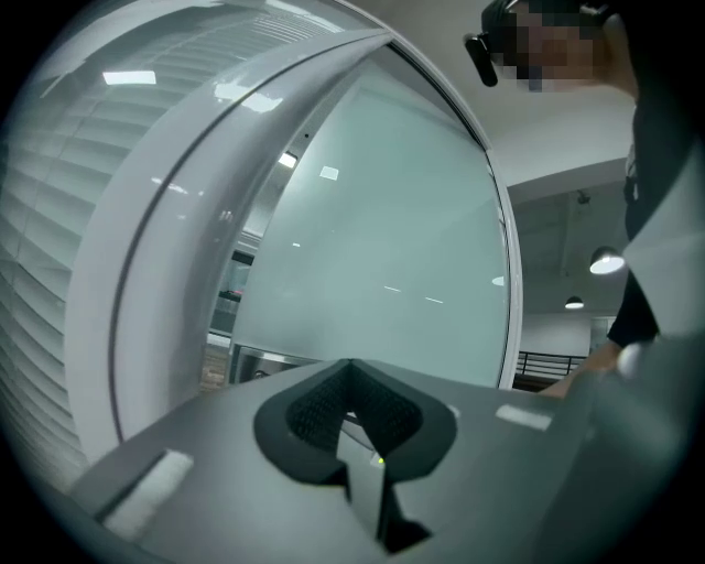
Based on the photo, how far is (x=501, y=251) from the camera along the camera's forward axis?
522mm
